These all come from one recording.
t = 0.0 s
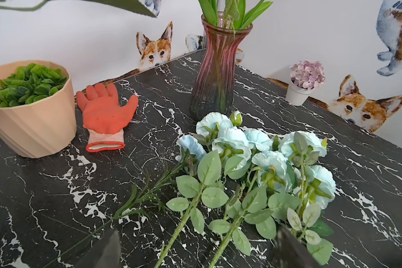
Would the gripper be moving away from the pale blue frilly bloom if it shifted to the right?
no
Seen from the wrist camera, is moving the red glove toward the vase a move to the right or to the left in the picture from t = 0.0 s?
right
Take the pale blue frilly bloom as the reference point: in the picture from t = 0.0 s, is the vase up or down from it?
up
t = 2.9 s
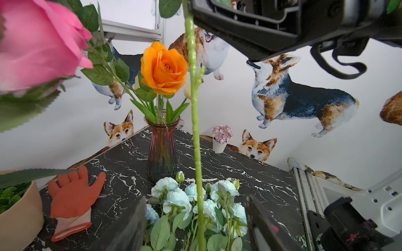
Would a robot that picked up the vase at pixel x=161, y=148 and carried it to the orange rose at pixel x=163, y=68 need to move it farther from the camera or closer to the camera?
closer
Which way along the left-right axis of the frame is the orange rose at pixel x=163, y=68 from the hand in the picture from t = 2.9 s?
left
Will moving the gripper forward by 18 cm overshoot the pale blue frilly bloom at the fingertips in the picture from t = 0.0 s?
no
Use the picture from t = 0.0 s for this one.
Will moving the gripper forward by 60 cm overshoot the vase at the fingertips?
yes
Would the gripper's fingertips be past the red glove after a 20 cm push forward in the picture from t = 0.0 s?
no
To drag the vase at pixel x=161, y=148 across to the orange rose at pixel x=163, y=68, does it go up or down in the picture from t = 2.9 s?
up
